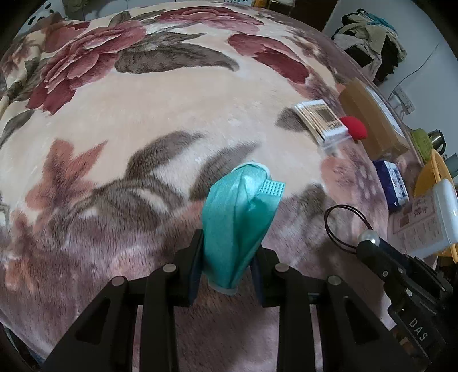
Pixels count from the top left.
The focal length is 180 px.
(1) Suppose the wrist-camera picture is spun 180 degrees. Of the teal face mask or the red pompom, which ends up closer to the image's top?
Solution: the teal face mask
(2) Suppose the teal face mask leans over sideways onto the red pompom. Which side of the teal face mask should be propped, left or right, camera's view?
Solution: right
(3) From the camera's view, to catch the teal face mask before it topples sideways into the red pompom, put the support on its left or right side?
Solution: right
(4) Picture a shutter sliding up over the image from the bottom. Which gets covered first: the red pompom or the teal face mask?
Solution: the teal face mask
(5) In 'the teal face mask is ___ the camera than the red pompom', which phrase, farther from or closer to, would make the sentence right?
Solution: closer to
